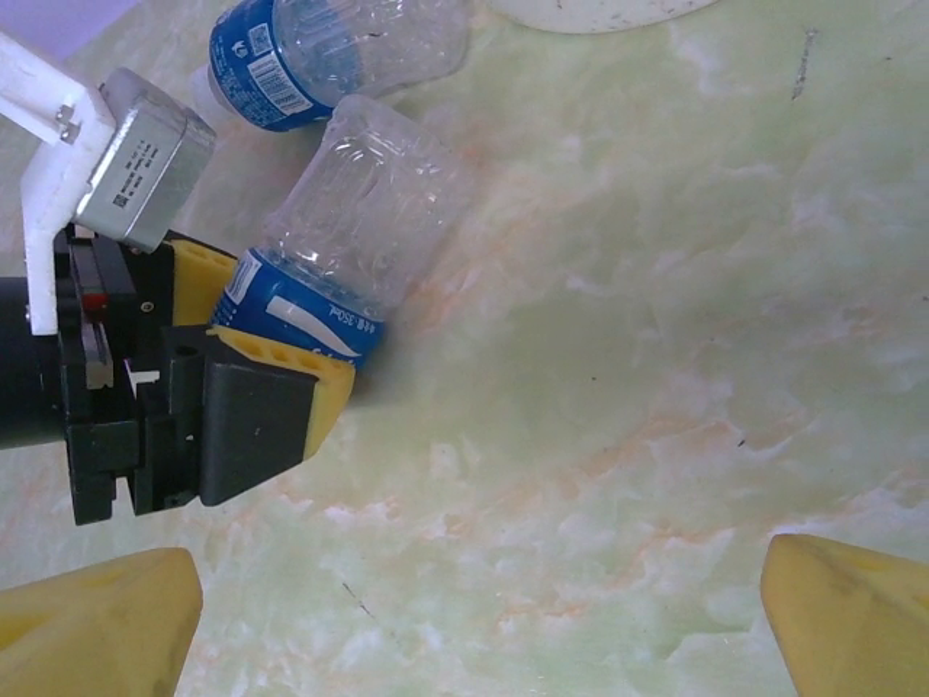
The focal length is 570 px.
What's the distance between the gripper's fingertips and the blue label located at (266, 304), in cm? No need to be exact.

15

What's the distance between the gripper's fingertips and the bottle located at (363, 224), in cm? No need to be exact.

18

